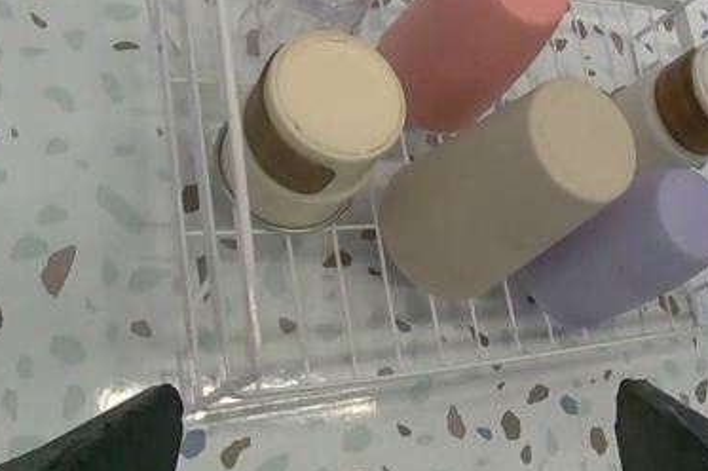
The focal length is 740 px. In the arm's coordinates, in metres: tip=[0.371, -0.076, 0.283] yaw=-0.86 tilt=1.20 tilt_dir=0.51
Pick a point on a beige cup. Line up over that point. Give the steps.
Beige cup: pixel (477, 207)
Where the gripper would land: (182, 465)
Gap right in the picture ≈ 0.103 m
Gap up in the picture ≈ 0.115 m
Picture right, in the arm's axes = (cos(yaw), sin(yaw)) = (cos(-0.86), sin(-0.86)) = (0.652, -0.758)
Picture up, in the arm's axes = (-sin(yaw), cos(yaw)) = (0.758, 0.652)
Move = gap right × picture right + gap up × picture up = 0.103 × (0.652, -0.758) + 0.115 × (0.758, 0.652) = (0.154, -0.003) m
New position = tip + move = (0.371, -0.076) + (0.154, -0.003) = (0.525, -0.079) m
Distance to move = √(0.154² + (-0.003)²) = 0.154 m
Lined up before the move (within 0.02 m)? 0.154 ≥ 0.02, so no
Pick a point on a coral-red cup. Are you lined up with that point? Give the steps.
Coral-red cup: pixel (477, 27)
Where the gripper would land: (182, 465)
Gap right in the picture ≈ 0.100 m
Gap up in the picture ≈ 0.208 m
Picture right, in the arm's axes = (cos(yaw), sin(yaw)) = (cos(-0.86), sin(-0.86)) = (0.652, -0.758)
Picture up, in the arm's axes = (-sin(yaw), cos(yaw)) = (0.758, 0.652)
Move = gap right × picture right + gap up × picture up = 0.100 × (0.652, -0.758) + 0.208 × (0.758, 0.652) = (0.223, 0.060) m
New position = tip + move = (0.371, -0.076) + (0.223, 0.060) = (0.594, -0.016) m
Distance to move = √(0.223² + 0.060²) = 0.231 m
Lined up (within 0.02 m)? 0.231 ≥ 0.02, so no
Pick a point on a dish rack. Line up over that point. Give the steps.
Dish rack: pixel (304, 314)
Where the gripper would land: (182, 465)
Gap right in the picture ≈ 0.060 m
Gap up in the picture ≈ 0.087 m
Picture right, in the arm's axes = (cos(yaw), sin(yaw)) = (cos(-0.86), sin(-0.86)) = (0.652, -0.758)
Picture up, in the arm's axes = (-sin(yaw), cos(yaw)) = (0.758, 0.652)
Move = gap right × picture right + gap up × picture up = 0.060 × (0.652, -0.758) + 0.087 × (0.758, 0.652) = (0.105, 0.011) m
New position = tip + move = (0.371, -0.076) + (0.105, 0.011) = (0.476, -0.065) m
Distance to move = √(0.105² + 0.011²) = 0.106 m
Lined up before the move (within 0.02 m)? 0.106 ≥ 0.02, so no
